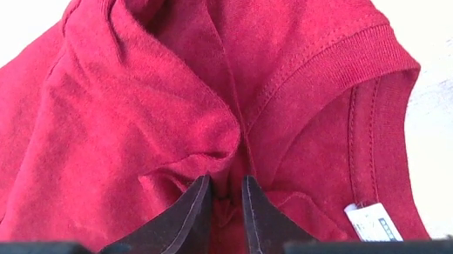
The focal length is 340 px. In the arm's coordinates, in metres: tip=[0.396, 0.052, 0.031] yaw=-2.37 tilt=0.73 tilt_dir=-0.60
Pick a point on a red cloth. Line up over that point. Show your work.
Red cloth: pixel (220, 52)
Going straight down, the gripper lands at: (225, 184)
Offset right in the image ≈ -0.002 m
Offset up in the image ≈ 0.057 m
Image right, in the arm's axes = (cos(yaw), sin(yaw)) = (cos(-2.37), sin(-2.37)) = (-0.717, -0.697)
Image up, in the arm's axes = (-sin(yaw), cos(yaw)) = (0.697, -0.717)
Move = offset right * image right + offset up * image up = -0.002 * (-0.717, -0.697) + 0.057 * (0.697, -0.717) = (0.041, -0.039) m
Target = tip + move = (0.396, 0.052) + (0.041, -0.039) = (0.437, 0.013) m
Distance to move = sqrt(0.041^2 + (-0.039)^2) = 0.057 m
Lined up already (within 0.02 m)? 0.057 >= 0.02, so no
